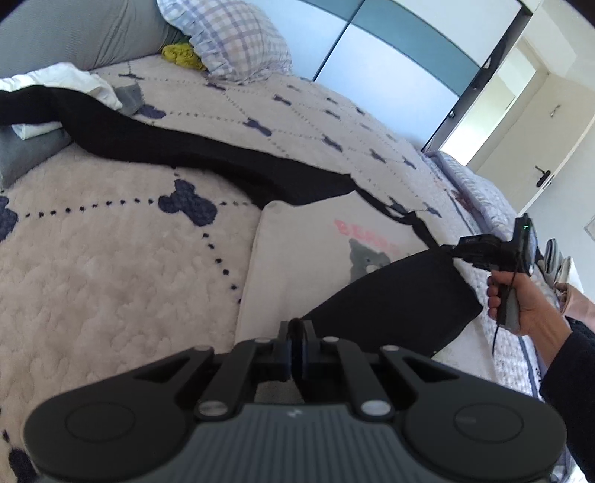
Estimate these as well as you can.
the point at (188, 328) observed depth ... 173 mm
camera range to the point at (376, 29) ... 1158 mm
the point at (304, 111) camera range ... 683 mm
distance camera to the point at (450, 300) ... 339 mm
